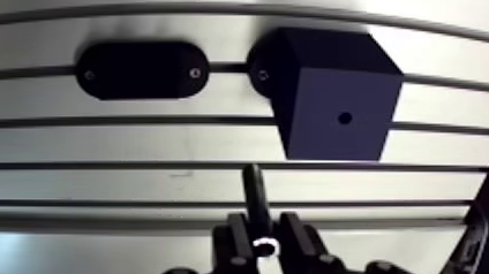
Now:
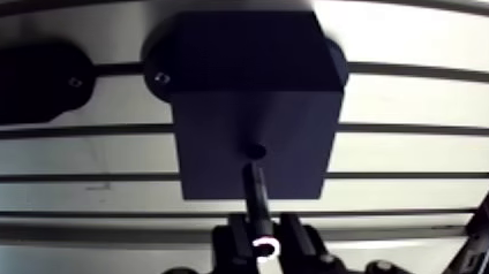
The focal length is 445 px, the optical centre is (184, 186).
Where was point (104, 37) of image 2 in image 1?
[219, 41]
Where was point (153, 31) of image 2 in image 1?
[258, 40]
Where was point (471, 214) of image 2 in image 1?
[467, 207]
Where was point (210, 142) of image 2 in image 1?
[316, 108]
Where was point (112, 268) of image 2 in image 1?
[172, 260]
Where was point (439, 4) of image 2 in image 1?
[447, 32]
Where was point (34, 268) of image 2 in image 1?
[94, 263]
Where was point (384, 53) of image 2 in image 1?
[411, 66]
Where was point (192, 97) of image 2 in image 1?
[312, 72]
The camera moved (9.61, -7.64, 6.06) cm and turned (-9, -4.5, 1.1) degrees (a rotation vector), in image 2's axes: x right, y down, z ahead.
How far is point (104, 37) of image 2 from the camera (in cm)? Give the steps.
In image 1: (219, 41)
Lens distortion: too large to triangulate
Depth by eye: about 24.1 cm
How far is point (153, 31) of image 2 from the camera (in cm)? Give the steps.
In image 1: (258, 40)
Lens distortion: too large to triangulate
Depth by eye: about 23.7 cm
